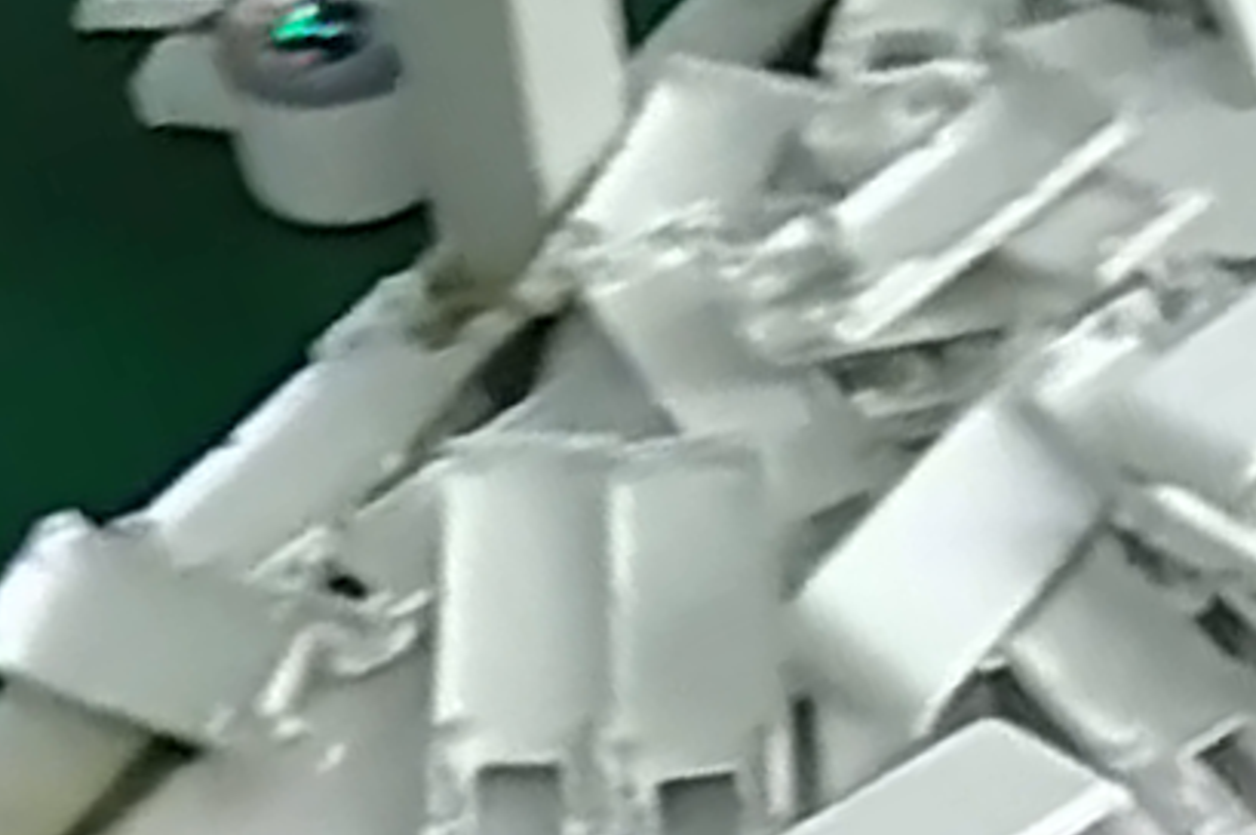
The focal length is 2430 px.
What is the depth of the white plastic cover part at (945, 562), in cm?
54.0
